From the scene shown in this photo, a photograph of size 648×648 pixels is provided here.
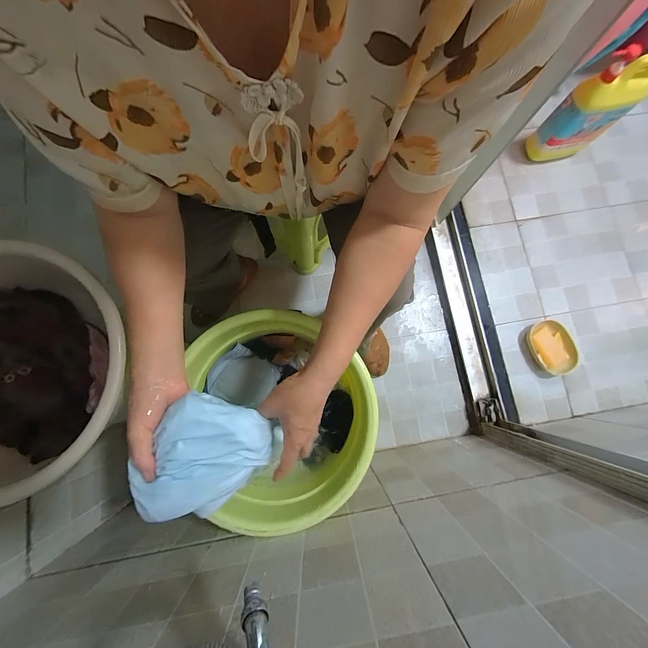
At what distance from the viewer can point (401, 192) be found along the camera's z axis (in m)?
0.30

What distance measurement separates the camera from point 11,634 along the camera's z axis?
1.151 feet

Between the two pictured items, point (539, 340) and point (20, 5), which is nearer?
point (20, 5)

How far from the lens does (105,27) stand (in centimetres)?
18.1

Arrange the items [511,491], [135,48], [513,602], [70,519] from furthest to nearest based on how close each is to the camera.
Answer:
[70,519], [511,491], [513,602], [135,48]

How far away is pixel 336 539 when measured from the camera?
0.41 meters

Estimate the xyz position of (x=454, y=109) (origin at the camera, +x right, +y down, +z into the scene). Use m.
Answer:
(0.094, -0.154, 0.202)

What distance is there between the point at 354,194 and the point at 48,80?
0.876 ft

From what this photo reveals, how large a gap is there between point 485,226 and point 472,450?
2.097 ft

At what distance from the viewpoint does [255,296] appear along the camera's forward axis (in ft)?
2.69

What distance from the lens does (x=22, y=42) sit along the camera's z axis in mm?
172

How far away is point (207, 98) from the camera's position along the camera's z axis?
0.741 ft

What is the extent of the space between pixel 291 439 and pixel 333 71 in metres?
0.34

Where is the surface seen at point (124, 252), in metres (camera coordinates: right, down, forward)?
(-0.225, -0.081, 0.317)

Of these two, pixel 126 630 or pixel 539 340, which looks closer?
pixel 126 630

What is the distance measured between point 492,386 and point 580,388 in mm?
253

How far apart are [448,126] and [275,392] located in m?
0.30

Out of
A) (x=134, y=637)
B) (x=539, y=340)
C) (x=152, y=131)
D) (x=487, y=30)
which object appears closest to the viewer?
(x=487, y=30)

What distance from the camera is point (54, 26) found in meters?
0.17

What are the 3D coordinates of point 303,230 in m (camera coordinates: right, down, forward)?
(-0.048, -0.222, 0.665)

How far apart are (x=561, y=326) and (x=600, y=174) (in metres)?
0.52

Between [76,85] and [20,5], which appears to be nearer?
[20,5]

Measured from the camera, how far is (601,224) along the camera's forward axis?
901 millimetres
